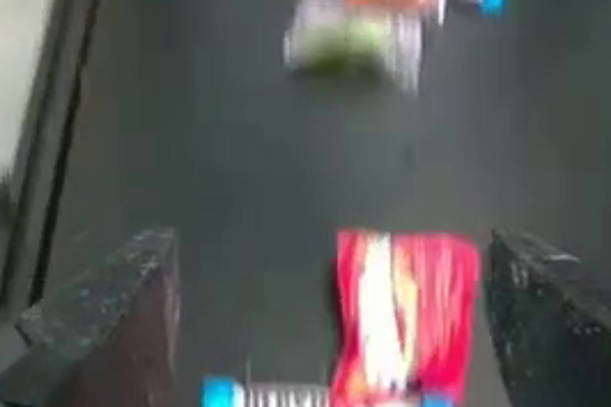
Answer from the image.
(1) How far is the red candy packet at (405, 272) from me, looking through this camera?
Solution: approx. 301 millimeters
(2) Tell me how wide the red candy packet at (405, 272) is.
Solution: approx. 52 millimeters
